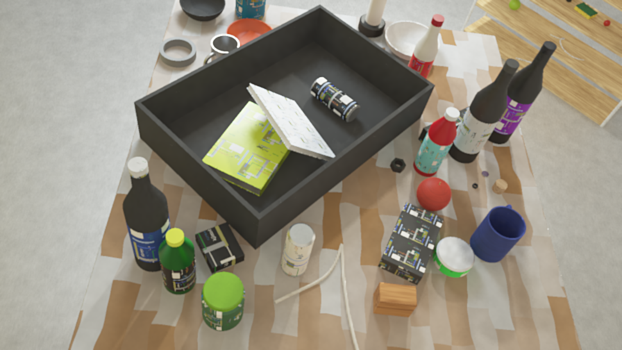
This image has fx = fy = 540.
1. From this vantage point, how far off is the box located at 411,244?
3.8ft
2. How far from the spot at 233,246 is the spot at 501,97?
2.2ft
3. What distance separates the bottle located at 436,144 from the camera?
4.0ft
